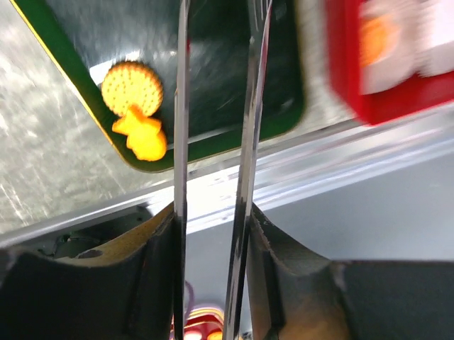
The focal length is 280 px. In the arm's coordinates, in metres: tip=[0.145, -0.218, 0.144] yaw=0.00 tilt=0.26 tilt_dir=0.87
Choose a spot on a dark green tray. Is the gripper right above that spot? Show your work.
Dark green tray: pixel (82, 33)
Going straight down, the gripper lands at: (196, 98)
Gap right in the picture ~ -0.082 m
Gap up in the picture ~ 0.058 m
Picture right, in the arm's axes = (cos(yaw), sin(yaw)) = (cos(0.00), sin(0.00)) = (1.000, 0.000)
Picture up, in the arm's axes = (-sin(yaw), cos(yaw)) = (0.000, 1.000)
Move = gap right * picture right + gap up * picture up = -0.082 * (1.000, 0.000) + 0.058 * (0.000, 1.000) = (-0.082, 0.058) m
Target = tip + move = (0.145, -0.218) + (-0.082, 0.058) = (0.063, -0.160) m
Distance to move = sqrt((-0.082)**2 + 0.058**2) = 0.100 m
Lined up (within 0.02 m)? 0.100 >= 0.02, so no
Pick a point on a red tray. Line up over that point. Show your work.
Red tray: pixel (420, 93)
Going straight down, the gripper lands at: (196, 98)
Gap right in the picture ~ 0.189 m
Gap up in the picture ~ 0.012 m
Picture right, in the arm's axes = (cos(yaw), sin(yaw)) = (cos(0.00), sin(0.00)) = (1.000, 0.000)
Picture up, in the arm's axes = (-sin(yaw), cos(yaw)) = (0.000, 1.000)
Move = gap right * picture right + gap up * picture up = 0.189 * (1.000, 0.000) + 0.012 * (0.000, 1.000) = (0.189, 0.012) m
Target = tip + move = (0.145, -0.218) + (0.189, 0.012) = (0.334, -0.206) m
Distance to move = sqrt(0.189**2 + 0.012**2) = 0.189 m
Lined up to begin with (within 0.02 m)? 0.189 >= 0.02, so no
